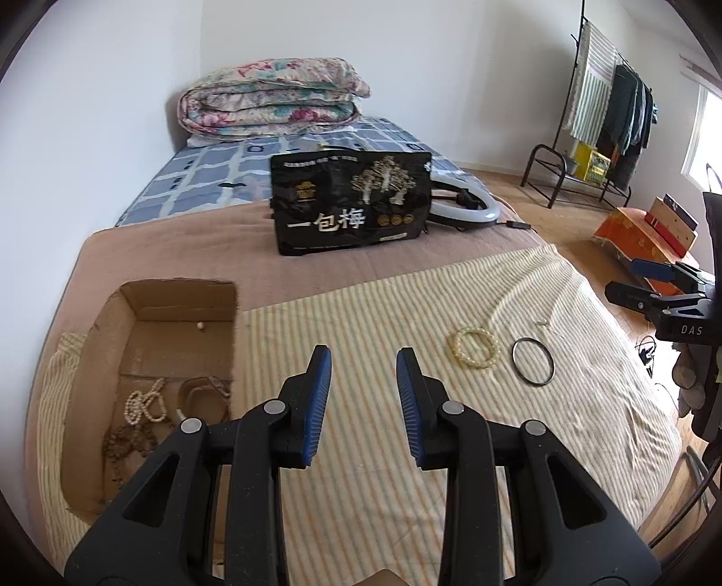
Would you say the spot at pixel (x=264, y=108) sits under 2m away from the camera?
yes
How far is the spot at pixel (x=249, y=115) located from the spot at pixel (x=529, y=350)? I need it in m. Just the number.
1.085
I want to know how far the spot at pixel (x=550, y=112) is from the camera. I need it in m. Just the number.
1.506
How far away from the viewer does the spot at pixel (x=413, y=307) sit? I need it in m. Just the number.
0.341
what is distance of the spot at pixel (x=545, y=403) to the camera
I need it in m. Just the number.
0.250
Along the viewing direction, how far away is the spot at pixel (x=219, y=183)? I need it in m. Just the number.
0.589
